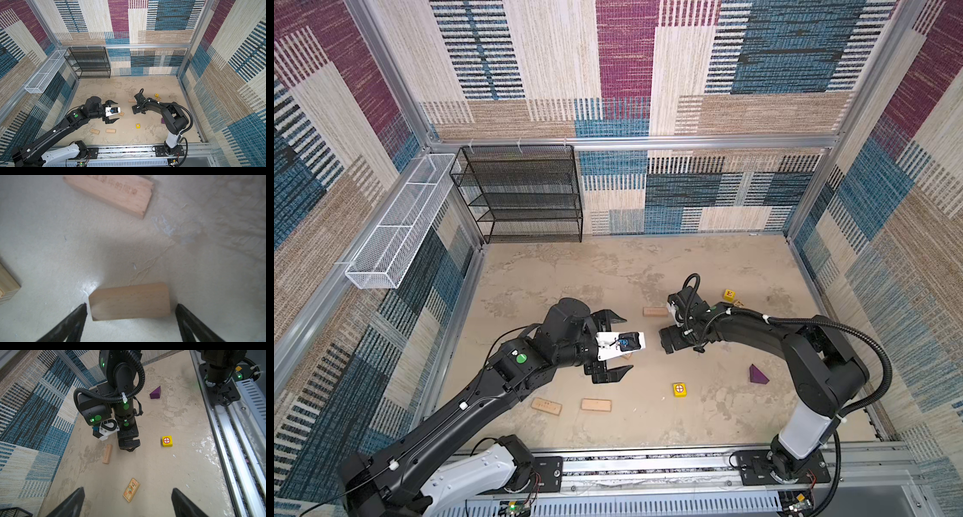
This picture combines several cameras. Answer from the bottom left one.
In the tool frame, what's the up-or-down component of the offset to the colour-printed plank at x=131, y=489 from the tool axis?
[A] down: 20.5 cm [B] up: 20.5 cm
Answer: A
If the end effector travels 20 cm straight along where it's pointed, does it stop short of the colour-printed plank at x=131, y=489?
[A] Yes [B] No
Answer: B
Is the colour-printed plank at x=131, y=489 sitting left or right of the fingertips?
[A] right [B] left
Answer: A
